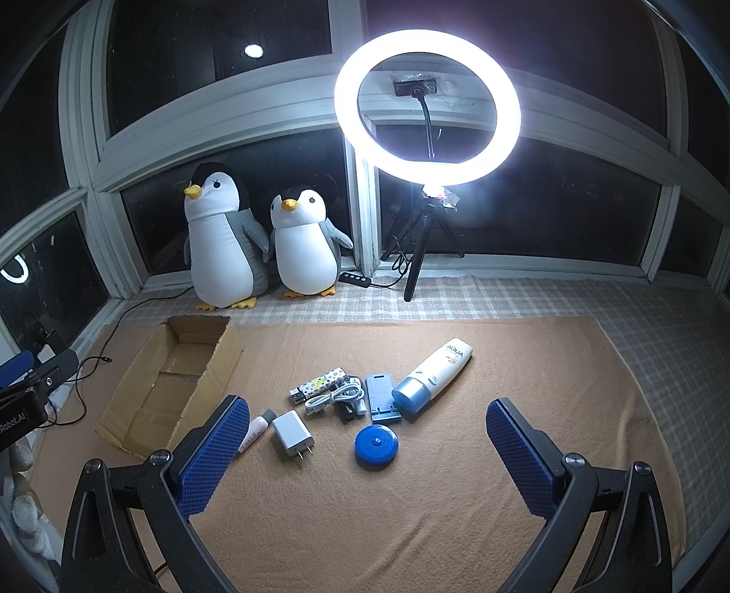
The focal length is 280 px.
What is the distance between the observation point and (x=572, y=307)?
478mm

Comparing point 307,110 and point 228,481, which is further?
point 307,110

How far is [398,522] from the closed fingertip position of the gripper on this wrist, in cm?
20.4

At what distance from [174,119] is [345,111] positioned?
1.214 feet

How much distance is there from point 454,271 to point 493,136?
331mm

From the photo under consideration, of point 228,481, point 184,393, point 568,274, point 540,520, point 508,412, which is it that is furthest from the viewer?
point 568,274

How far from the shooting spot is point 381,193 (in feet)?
1.69

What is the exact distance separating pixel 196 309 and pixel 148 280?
0.30 metres

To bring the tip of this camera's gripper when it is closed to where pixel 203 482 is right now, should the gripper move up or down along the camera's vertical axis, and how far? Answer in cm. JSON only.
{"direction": "down", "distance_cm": 1.7}

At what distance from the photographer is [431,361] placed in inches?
14.42

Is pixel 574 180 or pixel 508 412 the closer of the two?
pixel 508 412

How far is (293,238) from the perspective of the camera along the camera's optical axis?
47.4cm

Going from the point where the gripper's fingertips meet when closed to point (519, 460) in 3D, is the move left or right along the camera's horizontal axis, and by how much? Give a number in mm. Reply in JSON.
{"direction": "right", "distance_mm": 50}

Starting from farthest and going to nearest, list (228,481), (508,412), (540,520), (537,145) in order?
(537,145) → (228,481) → (540,520) → (508,412)

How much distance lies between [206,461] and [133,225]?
841 mm

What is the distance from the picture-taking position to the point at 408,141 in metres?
0.45

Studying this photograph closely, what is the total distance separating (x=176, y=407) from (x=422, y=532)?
37.5 centimetres

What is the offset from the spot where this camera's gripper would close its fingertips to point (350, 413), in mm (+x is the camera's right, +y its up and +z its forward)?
(-21, -82, 200)

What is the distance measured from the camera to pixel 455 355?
37.5 cm

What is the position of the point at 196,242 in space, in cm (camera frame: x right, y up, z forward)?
(-33.2, 14.4, 46.2)

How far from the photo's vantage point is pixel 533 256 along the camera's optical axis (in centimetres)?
59.8

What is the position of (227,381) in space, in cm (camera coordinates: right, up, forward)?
(-21.2, -9.8, 38.4)

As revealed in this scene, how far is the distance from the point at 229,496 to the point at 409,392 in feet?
0.83

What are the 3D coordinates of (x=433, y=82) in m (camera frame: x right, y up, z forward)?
(0.104, 0.365, 0.315)

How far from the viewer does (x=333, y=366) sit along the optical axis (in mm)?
405

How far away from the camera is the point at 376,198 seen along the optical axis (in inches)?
20.02
